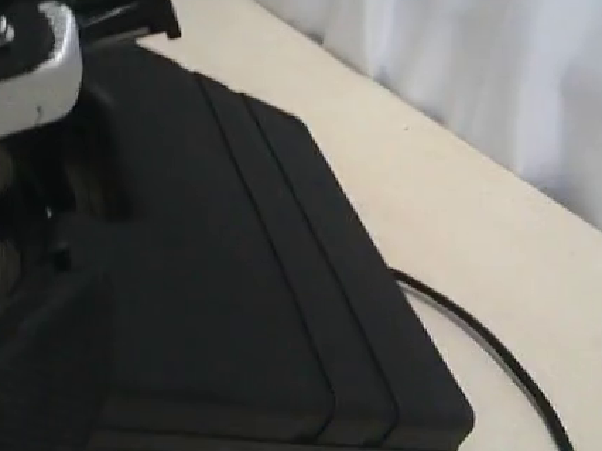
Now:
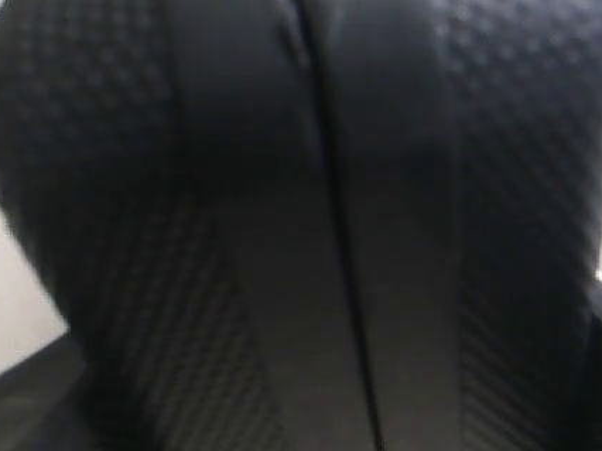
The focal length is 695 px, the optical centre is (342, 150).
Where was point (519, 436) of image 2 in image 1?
on the gripper
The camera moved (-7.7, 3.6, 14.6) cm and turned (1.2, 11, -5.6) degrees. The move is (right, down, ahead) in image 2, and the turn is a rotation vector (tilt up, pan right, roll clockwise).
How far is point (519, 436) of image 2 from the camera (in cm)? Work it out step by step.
Same point in image 1: it moves with the camera, so can't triangulate
Depth: about 6.6 cm
